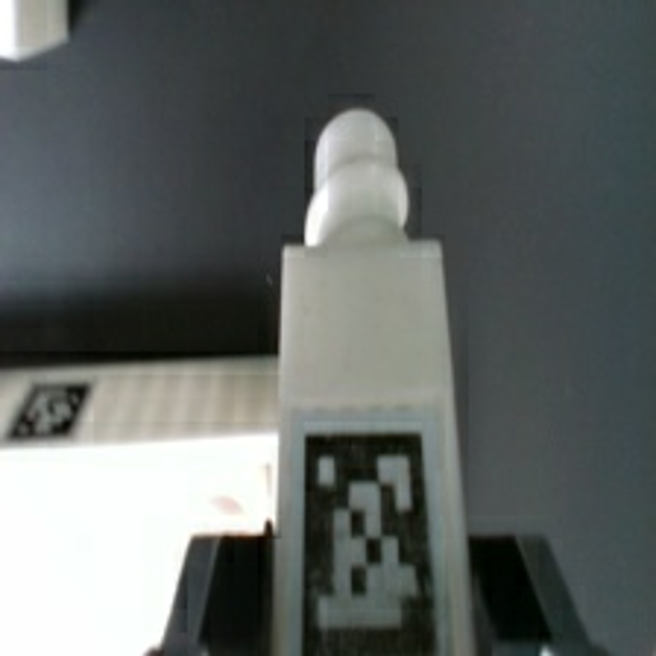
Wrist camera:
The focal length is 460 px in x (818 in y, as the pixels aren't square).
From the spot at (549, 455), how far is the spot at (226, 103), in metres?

roughly 0.157 m

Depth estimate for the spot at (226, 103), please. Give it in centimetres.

About 15.5 cm from the camera.

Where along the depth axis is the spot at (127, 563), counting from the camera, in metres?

About 0.196 m from the camera.

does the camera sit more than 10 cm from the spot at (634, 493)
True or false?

true

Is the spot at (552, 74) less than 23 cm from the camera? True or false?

true

